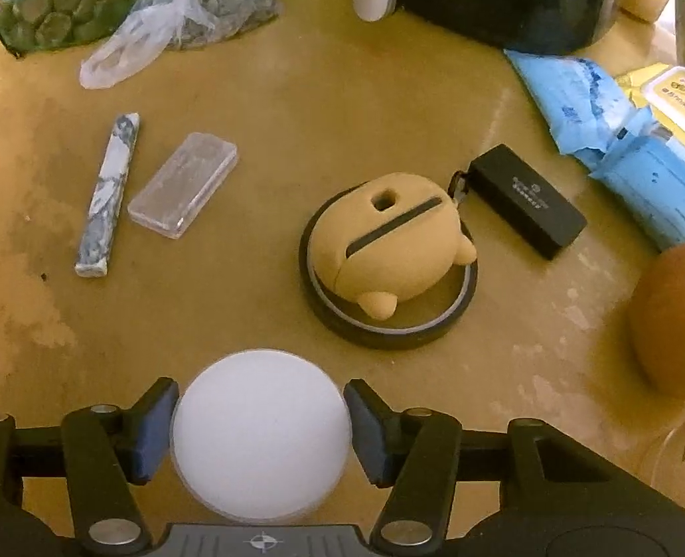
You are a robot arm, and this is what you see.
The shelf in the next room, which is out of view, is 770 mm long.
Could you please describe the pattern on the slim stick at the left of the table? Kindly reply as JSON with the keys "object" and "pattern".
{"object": "slim stick", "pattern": "grey and white marbled"}
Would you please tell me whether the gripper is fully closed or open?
The gripper is open, with its fingers apart on either side of a round white object.
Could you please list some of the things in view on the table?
White disc, slotted tan object, black block, clear case, patterned stick, blue packets
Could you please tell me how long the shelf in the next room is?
770 mm
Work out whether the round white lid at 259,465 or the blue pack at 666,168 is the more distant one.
the blue pack
